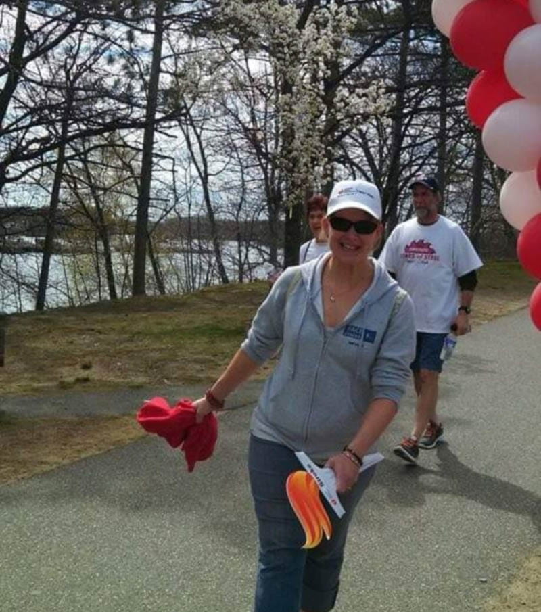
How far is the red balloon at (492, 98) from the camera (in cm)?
298.8
